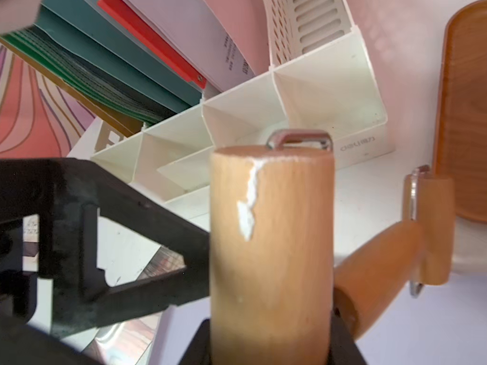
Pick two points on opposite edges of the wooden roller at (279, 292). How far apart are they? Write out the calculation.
True size: about 3.1 cm
Endpoints: (210, 292), (331, 293)
Apparent size = sqrt((331 - 210)^2 + (293 - 292)^2) = 121 px
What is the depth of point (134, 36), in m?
0.28
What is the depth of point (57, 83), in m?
0.32
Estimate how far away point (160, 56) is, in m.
0.29
